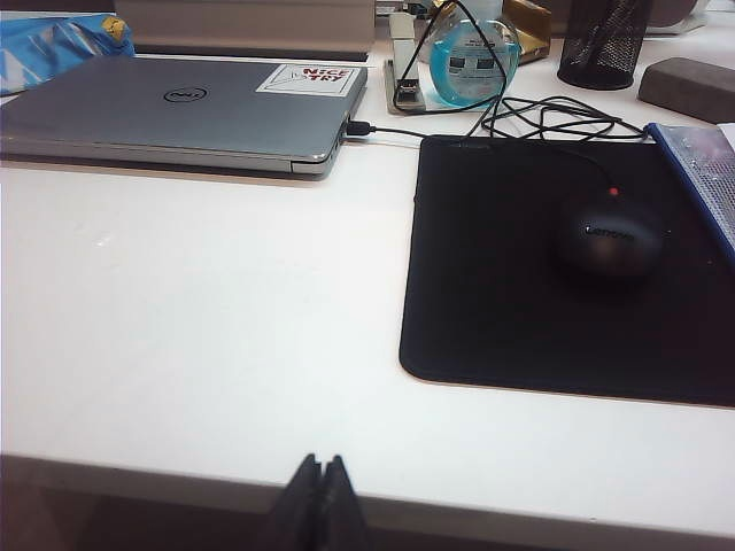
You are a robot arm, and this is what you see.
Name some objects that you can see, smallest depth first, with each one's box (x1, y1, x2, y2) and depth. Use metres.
black computer mouse: [555, 187, 664, 282], 0.295 m
black mouse pad: [400, 138, 735, 406], 0.296 m
blue plastic packet: [647, 123, 735, 269], 0.403 m
gray laptop: [0, 56, 366, 174], 0.468 m
gray eraser block: [639, 57, 735, 123], 0.500 m
blue liquid bottle: [430, 0, 520, 107], 0.511 m
black mesh pen holder: [557, 0, 652, 90], 0.568 m
blue plastic packet: [0, 14, 134, 95], 0.590 m

